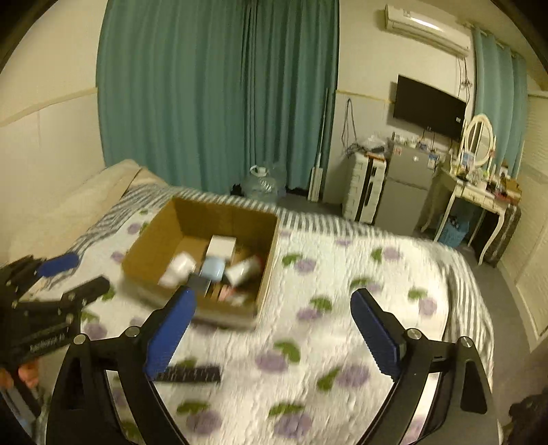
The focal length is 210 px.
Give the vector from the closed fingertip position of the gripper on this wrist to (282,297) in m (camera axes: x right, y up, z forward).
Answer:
(0.014, -0.086, 0.237)

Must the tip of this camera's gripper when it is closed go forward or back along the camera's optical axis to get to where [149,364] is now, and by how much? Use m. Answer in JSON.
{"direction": "back", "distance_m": 0.073}

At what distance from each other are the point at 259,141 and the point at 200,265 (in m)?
2.04

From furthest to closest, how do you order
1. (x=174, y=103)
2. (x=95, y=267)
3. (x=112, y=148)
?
(x=174, y=103)
(x=112, y=148)
(x=95, y=267)

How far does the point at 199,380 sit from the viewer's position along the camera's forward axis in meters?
0.24

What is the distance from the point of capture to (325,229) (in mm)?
501

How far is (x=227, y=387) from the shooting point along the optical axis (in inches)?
9.24

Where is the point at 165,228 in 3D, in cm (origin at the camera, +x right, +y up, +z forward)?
(-21.3, 0.2, 37.7)

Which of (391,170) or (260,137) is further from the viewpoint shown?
(260,137)

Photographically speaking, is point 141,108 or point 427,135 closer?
point 141,108

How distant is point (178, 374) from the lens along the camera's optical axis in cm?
23.7

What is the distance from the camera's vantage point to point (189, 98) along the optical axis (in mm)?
1219

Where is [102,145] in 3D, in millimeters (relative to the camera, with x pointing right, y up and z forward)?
(-866, 425, 742)

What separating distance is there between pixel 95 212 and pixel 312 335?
72.3 cm

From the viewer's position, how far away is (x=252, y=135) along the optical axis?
211.2cm

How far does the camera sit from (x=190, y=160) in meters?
1.45

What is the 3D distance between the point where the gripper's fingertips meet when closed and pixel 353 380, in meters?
0.20

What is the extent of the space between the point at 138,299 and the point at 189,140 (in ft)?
4.49

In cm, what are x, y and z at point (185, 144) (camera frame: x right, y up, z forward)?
(-64.5, 62.3, 135.3)

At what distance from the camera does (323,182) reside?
2.13 meters

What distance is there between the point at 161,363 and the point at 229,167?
2.12m

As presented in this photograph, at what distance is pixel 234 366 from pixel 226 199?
445 mm

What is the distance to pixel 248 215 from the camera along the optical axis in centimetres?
38.9

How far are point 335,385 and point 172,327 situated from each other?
23.1cm

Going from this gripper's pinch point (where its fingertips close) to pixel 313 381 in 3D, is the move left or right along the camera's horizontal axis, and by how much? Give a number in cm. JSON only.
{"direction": "right", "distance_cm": 5.4}

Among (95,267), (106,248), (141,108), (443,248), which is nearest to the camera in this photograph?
(95,267)
